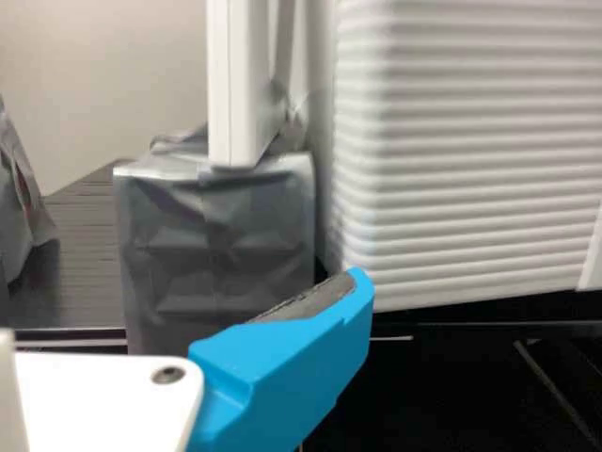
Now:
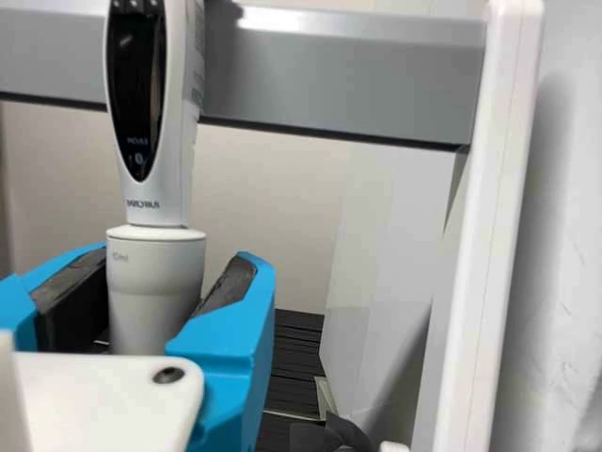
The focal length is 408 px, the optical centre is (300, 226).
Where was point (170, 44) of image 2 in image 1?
out of view
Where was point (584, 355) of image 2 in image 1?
out of view
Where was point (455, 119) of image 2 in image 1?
out of view
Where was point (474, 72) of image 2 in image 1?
out of view
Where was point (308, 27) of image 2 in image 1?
out of view
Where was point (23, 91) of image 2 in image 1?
out of view
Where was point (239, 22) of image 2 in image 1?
out of view
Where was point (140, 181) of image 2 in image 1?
out of view
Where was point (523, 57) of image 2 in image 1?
out of view
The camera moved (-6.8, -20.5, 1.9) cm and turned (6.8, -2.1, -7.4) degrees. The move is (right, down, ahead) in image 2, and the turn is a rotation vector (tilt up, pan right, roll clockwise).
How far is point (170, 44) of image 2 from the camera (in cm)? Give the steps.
In image 1: out of view, so can't triangulate
Depth by eye ≈ 10.8 cm
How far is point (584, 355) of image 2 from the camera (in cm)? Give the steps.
In image 1: out of view, so can't triangulate
Depth by eye ≈ 15.6 cm
